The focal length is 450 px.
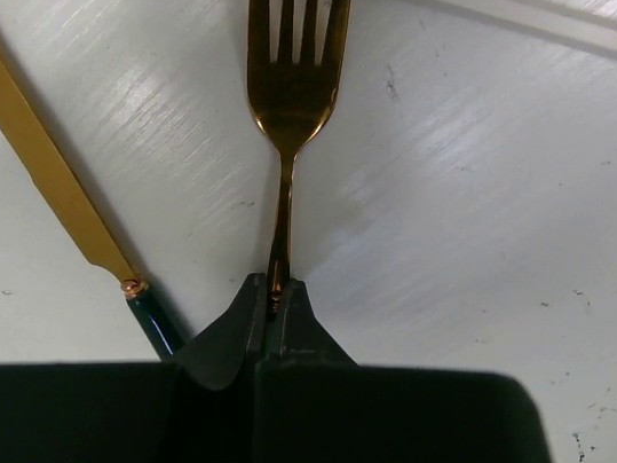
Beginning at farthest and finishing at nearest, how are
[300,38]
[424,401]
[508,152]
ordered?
[508,152], [300,38], [424,401]

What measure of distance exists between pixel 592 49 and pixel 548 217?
0.162ft

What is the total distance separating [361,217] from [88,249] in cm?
8.6

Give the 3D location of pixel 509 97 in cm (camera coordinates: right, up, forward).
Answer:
(5.4, 3.6, 12.3)

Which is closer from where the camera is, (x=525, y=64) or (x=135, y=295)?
(x=525, y=64)

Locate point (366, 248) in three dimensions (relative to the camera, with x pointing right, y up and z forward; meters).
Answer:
(0.019, -0.005, 0.146)

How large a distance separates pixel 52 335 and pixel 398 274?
4.98 inches

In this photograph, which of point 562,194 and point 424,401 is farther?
point 562,194

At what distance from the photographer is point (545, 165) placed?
0.134m

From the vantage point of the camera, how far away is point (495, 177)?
0.443 ft

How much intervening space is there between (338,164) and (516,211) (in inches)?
2.31

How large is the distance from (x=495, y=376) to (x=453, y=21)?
0.334 ft

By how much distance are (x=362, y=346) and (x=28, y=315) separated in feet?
0.398

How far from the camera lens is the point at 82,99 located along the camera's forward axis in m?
0.117

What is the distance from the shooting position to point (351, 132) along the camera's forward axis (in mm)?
126

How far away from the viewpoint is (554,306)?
16.3cm

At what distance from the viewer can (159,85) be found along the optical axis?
117 millimetres

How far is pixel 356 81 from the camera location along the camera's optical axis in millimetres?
119

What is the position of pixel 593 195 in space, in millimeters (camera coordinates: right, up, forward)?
(87, 11, 140)

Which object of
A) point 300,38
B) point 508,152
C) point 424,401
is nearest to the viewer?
point 424,401

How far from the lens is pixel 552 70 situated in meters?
0.120

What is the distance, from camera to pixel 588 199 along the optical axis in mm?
141

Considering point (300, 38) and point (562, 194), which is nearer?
point (300, 38)
